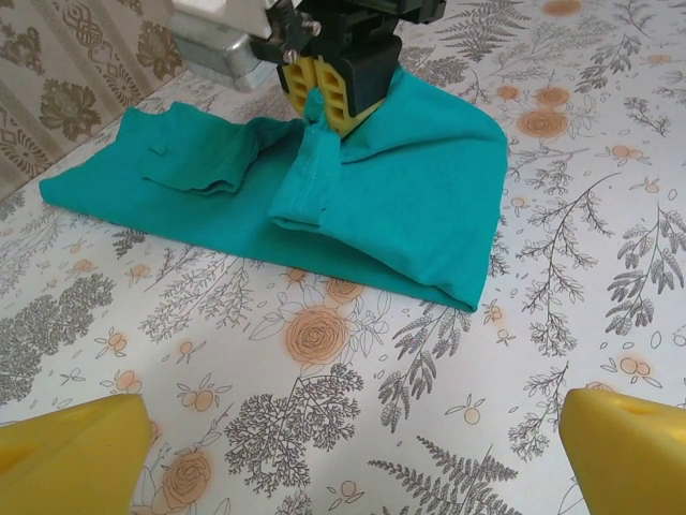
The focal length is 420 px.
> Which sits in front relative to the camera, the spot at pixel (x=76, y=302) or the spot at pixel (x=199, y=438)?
the spot at pixel (x=199, y=438)
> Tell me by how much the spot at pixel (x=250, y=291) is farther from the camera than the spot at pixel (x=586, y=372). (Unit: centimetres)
7.7cm
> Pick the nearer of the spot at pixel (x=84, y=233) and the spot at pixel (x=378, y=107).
the spot at pixel (x=378, y=107)
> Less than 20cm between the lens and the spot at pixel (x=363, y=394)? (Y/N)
N
